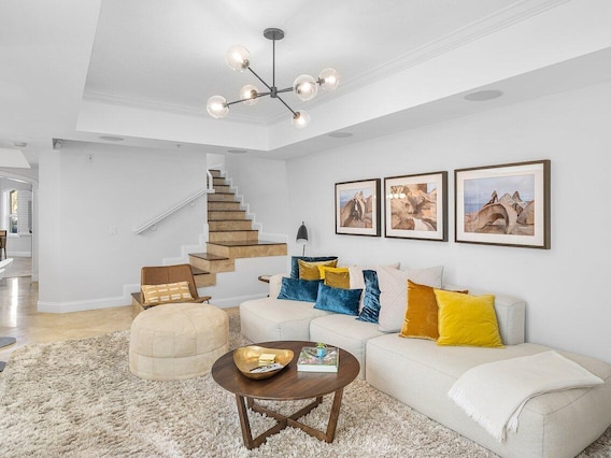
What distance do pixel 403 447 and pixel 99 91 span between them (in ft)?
13.2

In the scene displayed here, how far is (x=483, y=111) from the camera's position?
3252 millimetres

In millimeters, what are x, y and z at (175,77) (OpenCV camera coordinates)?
(-1151, -1344, 3563)

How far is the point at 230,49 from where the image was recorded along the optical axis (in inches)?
88.8

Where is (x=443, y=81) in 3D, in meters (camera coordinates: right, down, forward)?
(1.03, -1.10, 2.92)

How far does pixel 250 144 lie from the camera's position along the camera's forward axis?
5.03 m

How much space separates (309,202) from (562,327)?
3.41 meters

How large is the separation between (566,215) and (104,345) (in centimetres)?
423

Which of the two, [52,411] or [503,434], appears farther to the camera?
[52,411]

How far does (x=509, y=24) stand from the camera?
248 centimetres

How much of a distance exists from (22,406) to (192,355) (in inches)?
44.5

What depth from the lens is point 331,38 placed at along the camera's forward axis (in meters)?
2.79

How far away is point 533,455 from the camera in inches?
76.9

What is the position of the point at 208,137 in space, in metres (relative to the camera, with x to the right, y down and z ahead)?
(-1.16, -1.09, 4.76)

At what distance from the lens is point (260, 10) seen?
242cm

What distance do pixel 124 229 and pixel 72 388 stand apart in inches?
123

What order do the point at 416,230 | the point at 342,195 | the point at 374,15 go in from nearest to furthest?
the point at 374,15 < the point at 416,230 < the point at 342,195

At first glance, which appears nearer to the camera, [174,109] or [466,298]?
[466,298]

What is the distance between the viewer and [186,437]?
237 centimetres

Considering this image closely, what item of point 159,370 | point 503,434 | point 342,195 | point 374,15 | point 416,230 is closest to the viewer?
point 503,434

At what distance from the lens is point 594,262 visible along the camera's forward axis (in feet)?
8.54

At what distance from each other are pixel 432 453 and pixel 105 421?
201 cm

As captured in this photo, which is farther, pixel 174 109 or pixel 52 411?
pixel 174 109
